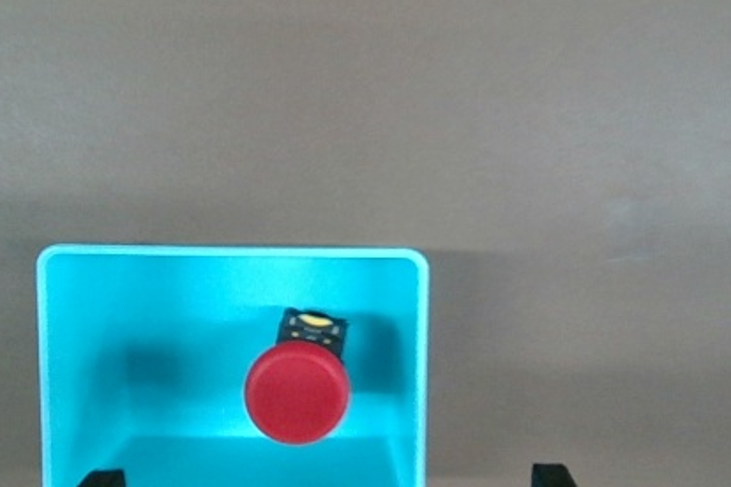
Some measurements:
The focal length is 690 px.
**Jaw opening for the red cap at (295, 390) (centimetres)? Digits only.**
3.7

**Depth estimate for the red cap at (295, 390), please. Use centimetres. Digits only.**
24.3

